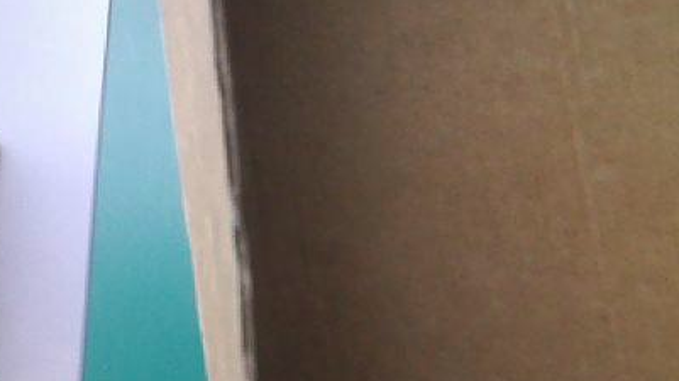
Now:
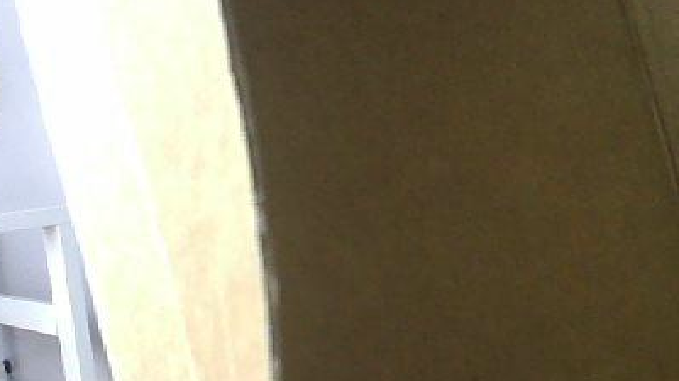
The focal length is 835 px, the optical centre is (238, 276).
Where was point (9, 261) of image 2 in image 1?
out of view
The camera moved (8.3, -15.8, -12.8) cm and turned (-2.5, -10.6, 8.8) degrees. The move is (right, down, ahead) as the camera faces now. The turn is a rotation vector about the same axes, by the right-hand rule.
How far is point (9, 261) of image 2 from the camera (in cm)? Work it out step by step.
In image 1: out of view, so can't triangulate
Depth by eye ≈ 276.6 cm
